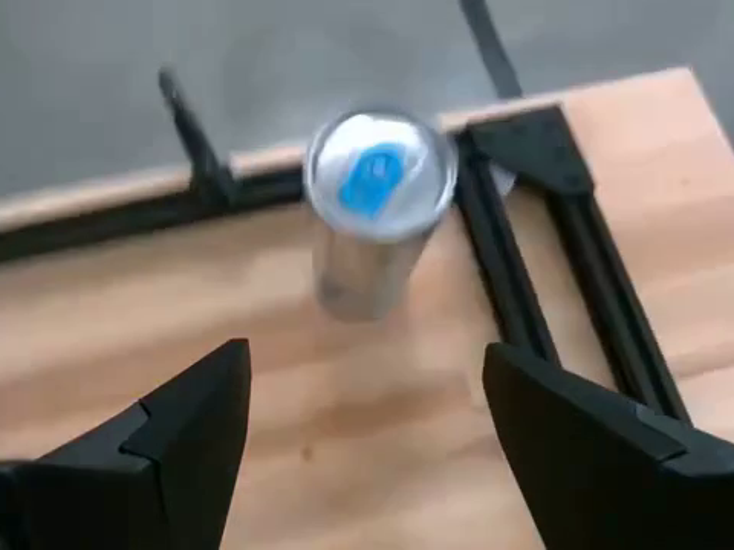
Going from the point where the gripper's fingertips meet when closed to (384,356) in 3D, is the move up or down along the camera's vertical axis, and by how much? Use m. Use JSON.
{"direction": "down", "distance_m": 0.029}

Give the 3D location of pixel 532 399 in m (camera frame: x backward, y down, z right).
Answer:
(-0.087, 0.021, 0.028)

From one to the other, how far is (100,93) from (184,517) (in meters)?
1.504

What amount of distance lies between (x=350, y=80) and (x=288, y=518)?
1273 mm

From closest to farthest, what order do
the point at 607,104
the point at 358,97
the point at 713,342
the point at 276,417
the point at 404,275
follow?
the point at 404,275 → the point at 276,417 → the point at 713,342 → the point at 607,104 → the point at 358,97

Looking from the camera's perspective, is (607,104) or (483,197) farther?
(607,104)

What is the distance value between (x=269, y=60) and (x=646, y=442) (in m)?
1.461

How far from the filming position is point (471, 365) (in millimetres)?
290

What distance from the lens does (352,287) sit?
0.776ft

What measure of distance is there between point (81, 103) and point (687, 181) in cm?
141.8

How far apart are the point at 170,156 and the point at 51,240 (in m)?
1.050

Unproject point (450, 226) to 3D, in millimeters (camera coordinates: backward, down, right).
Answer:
(-313, -30, 51)

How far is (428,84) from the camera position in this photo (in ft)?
4.461

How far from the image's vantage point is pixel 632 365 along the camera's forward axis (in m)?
0.277

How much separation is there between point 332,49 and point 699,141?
1.210 meters

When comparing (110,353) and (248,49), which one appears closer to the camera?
(110,353)

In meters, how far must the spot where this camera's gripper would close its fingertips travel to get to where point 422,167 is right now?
0.086

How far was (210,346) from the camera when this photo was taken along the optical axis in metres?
0.282

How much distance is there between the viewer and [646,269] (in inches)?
12.13

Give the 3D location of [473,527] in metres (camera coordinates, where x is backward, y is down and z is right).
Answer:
(-0.265, 0.134, 0.056)

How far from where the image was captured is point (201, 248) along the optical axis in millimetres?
299

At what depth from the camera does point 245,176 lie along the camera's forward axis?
0.291m

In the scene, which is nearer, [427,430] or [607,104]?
[427,430]

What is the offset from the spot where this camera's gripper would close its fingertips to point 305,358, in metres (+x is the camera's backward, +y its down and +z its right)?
(-0.174, 0.030, -0.039)

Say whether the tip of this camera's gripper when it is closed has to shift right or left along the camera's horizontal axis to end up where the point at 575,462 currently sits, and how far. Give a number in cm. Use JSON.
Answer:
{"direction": "right", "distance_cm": 2.8}

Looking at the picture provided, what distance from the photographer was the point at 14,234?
0.918ft

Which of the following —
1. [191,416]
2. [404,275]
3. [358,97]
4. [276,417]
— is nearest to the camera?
[191,416]
